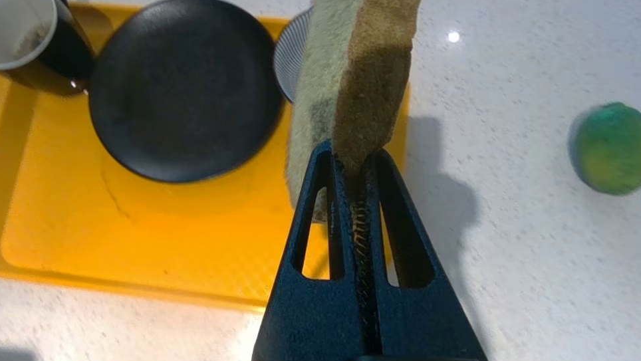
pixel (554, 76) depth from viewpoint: 17.9 in
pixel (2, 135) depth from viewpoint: 16.8 in
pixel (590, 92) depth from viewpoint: 17.8 in
